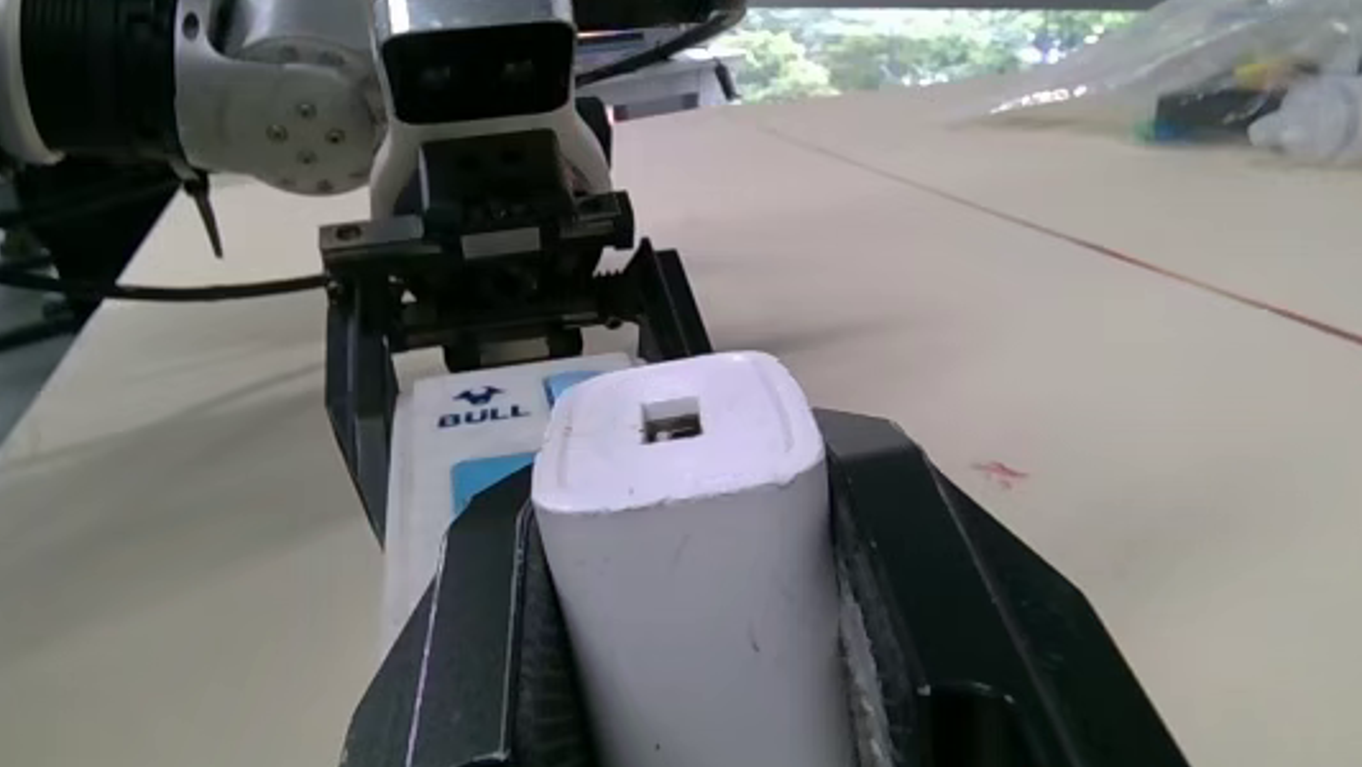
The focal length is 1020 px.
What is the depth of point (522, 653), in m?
0.067
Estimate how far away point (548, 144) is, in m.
0.230
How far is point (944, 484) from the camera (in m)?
0.075
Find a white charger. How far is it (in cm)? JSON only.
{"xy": [701, 635], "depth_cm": 7.3}
